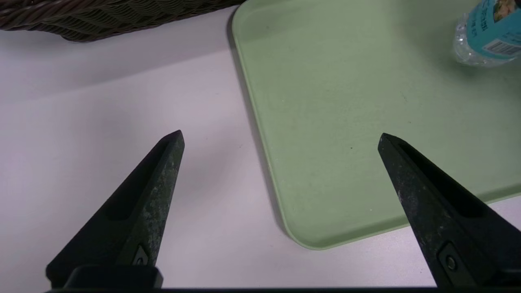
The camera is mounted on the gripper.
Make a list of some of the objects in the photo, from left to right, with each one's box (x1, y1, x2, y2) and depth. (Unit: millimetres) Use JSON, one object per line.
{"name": "green tray", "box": [233, 0, 521, 249], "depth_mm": 279}
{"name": "clear plastic bottle", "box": [453, 0, 521, 67], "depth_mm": 238}

